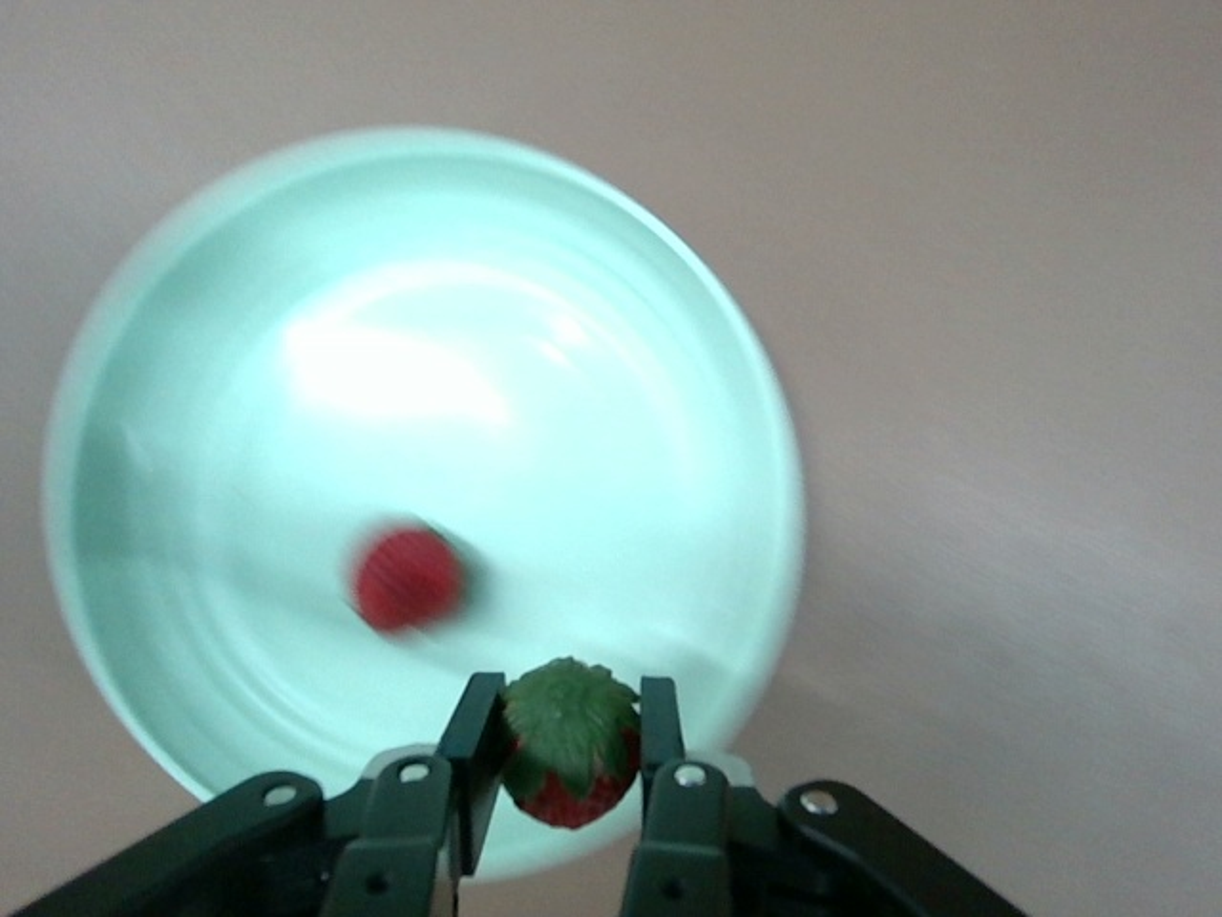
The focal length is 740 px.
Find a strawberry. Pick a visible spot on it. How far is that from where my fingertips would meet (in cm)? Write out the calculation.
Where the fingertips would meet: pixel (570, 746), depth: about 16.4 cm
Strawberry: pixel (569, 751), depth: about 13.5 cm
Ahead = object depth - fingertip depth = 13.5 - 16.4 = -2.9 cm
Right of the fingertips: about 0.2 cm
Down from the fingertips: about -1.0 cm
Straight-line distance = sqrt(ahead^2 + right^2 + down^2) = sqrt((-2.9)^2 + 0.2^2 + (-1.0)^2) = 3.1 cm
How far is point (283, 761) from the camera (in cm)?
21.2
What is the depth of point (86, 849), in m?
0.23
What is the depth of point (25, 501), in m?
0.22
